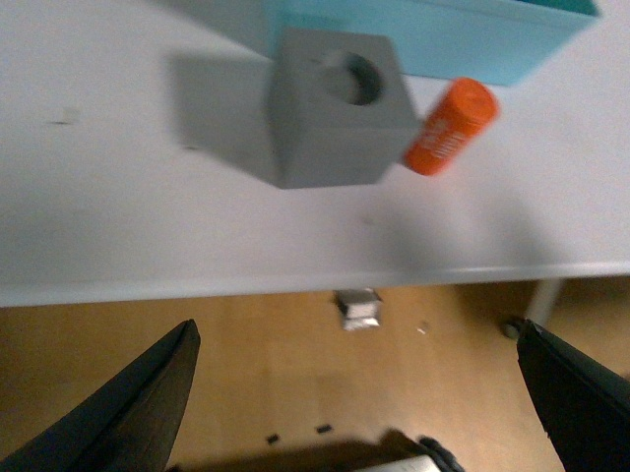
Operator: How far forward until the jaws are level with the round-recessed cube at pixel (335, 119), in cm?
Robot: about 18.5 cm
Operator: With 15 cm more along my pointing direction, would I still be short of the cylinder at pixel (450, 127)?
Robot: yes
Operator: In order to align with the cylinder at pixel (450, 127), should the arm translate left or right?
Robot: right
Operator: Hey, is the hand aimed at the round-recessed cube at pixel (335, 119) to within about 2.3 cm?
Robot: yes
